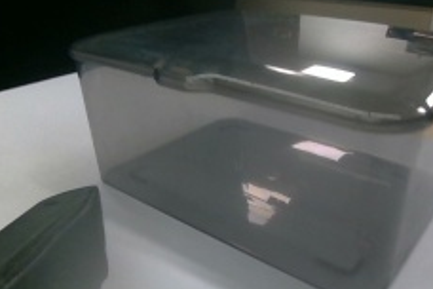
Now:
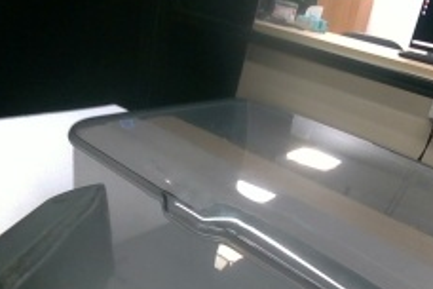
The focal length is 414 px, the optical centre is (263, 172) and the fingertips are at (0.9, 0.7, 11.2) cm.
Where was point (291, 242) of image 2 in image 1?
[270, 80]
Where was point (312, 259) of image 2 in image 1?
[287, 86]
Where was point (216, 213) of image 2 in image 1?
[202, 72]
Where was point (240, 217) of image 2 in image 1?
[222, 71]
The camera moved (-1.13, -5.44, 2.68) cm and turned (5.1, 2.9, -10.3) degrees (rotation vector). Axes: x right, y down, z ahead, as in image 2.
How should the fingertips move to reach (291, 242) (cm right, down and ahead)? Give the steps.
Same point in image 1: (270, 80)
Lens distortion: small
Corrected for the turn = (270, 80) rotated by (-5.1, -2.9, 10.3) degrees = (262, 119)
Disparity in y = 119 − 242 = -123 px
Pixels from centre = 119 − 172 = -53 px
Depth = (focal length × move down − pixels from centre × move ahead) / disparity = (414 × (-5.44) − (-53) × 2.68) / (-123) = (-2252.16 − (-142.04)) / (-123) = -2110.12 / (-123) = 17.2 cm
Right of the camera = (x − centre x) × depth / focal length = (291 − 263) × 17.2 / 414 = 1.2 cm
Down from the camera = (y − centre y) × depth / focal length = (242 − 172) × 17.2 / 414 = 2.9 cm
From the fingertips = (right, down, depth) − fingertips = (1.2, 2.9, 17.2) − (0.9, 0.7, 11.2) = (0.3, 2.2, 6.0) cm
Between the fingers? no
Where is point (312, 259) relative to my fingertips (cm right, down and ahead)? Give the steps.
Same point in image 1: (287, 86)
Lens distortion: small
Corrected for the turn = (287, 86) rotated by (-5.1, -2.9, 10.3) degrees = (277, 128)
Disparity in y = 128 − 259 = -131 px
Pixels from centre = 128 − 172 = -44 px
Depth = (focal length × move down − pixels from centre × move ahead) / disparity = (414 × (-5.44) − (-44) × 2.68) / (-131) = (-2252.16 − (-117.92)) / (-131) = -2134.24 / (-131) = 16.3 cm
Right of the camera = (x − centre x) × depth / focal length = (312 − 263) × 16.3 / 414 = 1.9 cm
Down from the camera = (y − centre y) × depth / focal length = (259 − 172) × 16.3 / 414 = 3.4 cm
From the fingertips = (right, down, depth) − fingertips = (1.9, 3.4, 16.3) − (0.9, 0.7, 11.2) = (1.0, 2.7, 5.1) cm
Between the fingers? no
